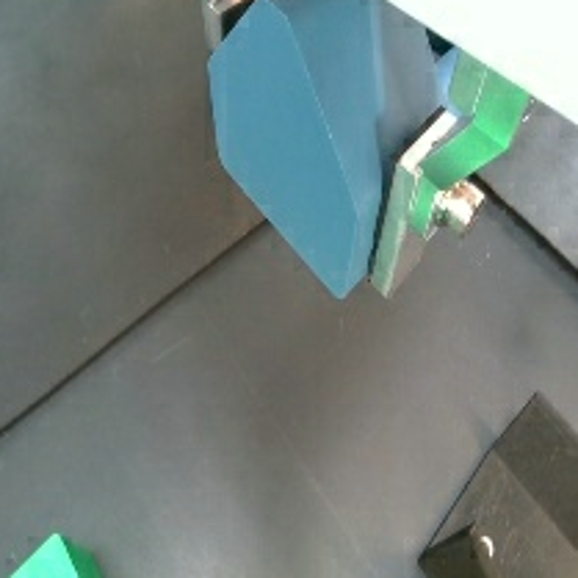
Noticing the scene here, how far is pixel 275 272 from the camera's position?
340 millimetres

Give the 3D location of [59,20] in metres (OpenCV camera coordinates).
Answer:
(-0.140, -0.123, 0.258)

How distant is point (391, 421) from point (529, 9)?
25.8 cm

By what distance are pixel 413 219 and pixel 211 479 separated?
0.678 ft

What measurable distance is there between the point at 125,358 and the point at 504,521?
261 millimetres

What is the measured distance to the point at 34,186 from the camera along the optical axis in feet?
0.862

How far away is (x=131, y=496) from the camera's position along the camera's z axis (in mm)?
267

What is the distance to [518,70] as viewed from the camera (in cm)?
6.6

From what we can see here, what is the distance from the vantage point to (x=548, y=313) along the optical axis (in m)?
0.343

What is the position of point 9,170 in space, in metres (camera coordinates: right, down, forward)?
(-0.168, -0.054, 0.255)

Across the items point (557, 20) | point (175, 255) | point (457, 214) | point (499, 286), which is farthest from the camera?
point (499, 286)

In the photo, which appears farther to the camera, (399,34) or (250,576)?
(250,576)

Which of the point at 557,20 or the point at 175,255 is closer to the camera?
the point at 557,20

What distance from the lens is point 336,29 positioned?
11.3 centimetres

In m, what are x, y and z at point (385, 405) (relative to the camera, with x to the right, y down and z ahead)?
(0.067, 0.060, 0.303)

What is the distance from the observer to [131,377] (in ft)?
0.977

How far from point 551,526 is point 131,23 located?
0.361 meters

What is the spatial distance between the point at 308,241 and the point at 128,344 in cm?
20.9

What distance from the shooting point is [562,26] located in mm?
60

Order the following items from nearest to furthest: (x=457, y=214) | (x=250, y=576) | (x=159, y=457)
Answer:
(x=457, y=214) < (x=250, y=576) < (x=159, y=457)

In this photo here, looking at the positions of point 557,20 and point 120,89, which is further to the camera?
point 120,89

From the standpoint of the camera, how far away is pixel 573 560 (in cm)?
26.4

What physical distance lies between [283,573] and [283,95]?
0.215 metres
